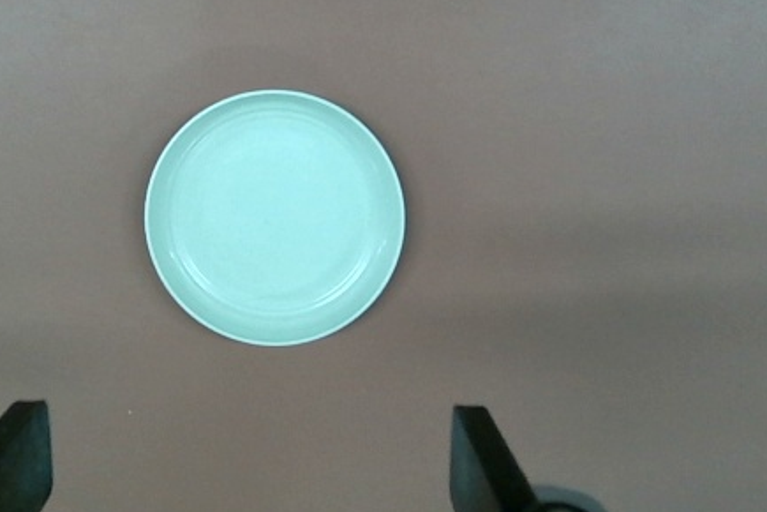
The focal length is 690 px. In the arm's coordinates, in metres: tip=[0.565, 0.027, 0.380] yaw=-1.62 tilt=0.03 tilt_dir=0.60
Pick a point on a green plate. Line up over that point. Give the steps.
Green plate: at (275, 216)
Going straight down, the gripper lands at: (292, 203)
Gap right in the picture ≈ -0.014 m
Gap up in the picture ≈ -0.010 m
Picture right, in the arm's axes = (cos(yaw), sin(yaw)) = (cos(-1.62), sin(-1.62)) = (-0.049, -0.999)
Picture up, in the arm's axes = (-sin(yaw), cos(yaw)) = (0.999, -0.049)
Move = gap right · picture right + gap up · picture up = -0.014 · (-0.049, -0.999) + (-0.010) · (0.999, -0.049) = (-0.009, 0.014) m
New position = tip + move = (0.565, 0.027) + (-0.009, 0.014) = (0.556, 0.041) m
Length of the move = √((-0.009)² + 0.014²) = 0.017 m
Lined up to begin with (within 0.02 m)? 0.017 < 0.02, so yes
